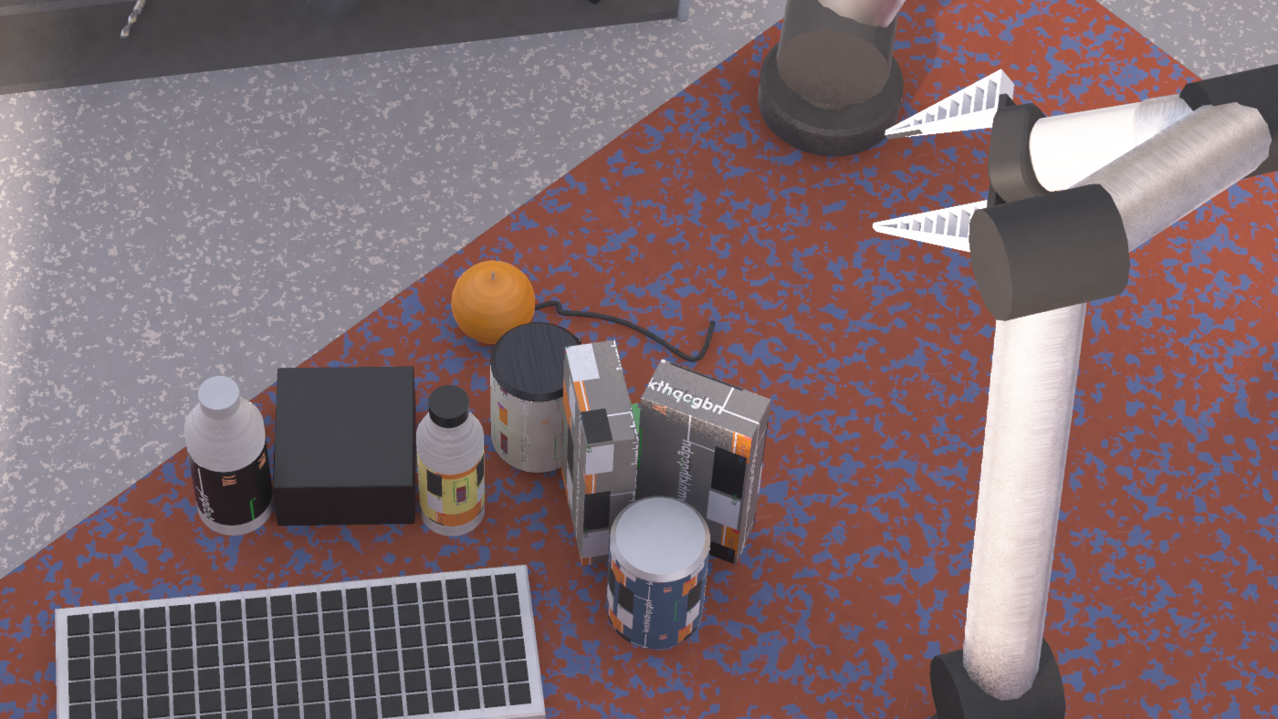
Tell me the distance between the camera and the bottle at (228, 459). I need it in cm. The depth is 209 centimeters.
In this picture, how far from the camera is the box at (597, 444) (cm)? It's about 204 centimeters away.
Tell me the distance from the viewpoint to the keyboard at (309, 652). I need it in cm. Around 211 centimeters.
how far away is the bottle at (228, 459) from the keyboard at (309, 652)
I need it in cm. Close to 16 centimeters.
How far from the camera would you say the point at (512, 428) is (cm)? It's 218 centimeters away.
